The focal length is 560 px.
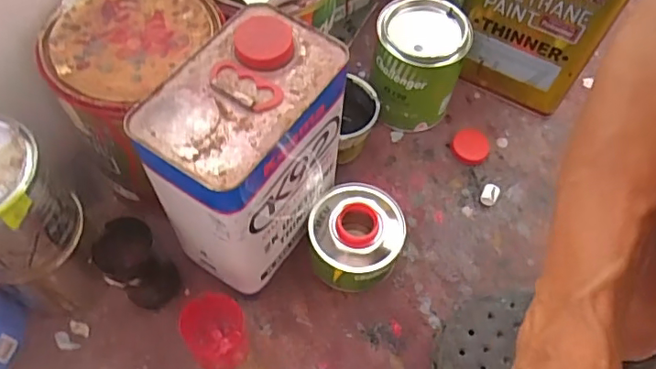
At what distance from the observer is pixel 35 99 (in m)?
0.592

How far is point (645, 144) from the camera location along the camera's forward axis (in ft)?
1.036

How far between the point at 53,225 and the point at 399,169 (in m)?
0.389

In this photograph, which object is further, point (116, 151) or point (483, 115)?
point (483, 115)

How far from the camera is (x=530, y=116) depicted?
741mm

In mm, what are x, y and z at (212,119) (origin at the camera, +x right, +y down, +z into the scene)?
(-87, -49, 420)

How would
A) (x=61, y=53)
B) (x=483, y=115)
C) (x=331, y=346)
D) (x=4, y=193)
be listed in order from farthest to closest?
(x=483, y=115) → (x=331, y=346) → (x=61, y=53) → (x=4, y=193)

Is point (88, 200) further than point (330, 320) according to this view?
Yes

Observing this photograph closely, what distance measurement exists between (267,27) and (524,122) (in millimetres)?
427

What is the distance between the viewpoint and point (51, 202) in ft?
1.559

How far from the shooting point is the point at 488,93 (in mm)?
758

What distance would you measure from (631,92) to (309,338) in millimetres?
397

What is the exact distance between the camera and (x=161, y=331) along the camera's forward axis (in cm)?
57.8

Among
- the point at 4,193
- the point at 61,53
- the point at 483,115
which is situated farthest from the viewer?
the point at 483,115

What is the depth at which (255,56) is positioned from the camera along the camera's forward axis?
1.444ft

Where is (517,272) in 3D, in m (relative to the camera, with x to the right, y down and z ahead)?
(0.216, 0.100, 0.632)

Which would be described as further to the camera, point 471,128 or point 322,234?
point 471,128

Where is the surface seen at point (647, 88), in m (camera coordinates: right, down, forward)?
(0.184, -0.055, 0.316)

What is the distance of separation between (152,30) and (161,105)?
13.5 cm

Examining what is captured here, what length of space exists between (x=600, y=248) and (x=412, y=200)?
0.358 metres

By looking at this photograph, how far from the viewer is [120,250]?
527 millimetres

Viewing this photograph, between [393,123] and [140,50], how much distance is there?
1.071 feet

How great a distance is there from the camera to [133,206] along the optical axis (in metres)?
0.631
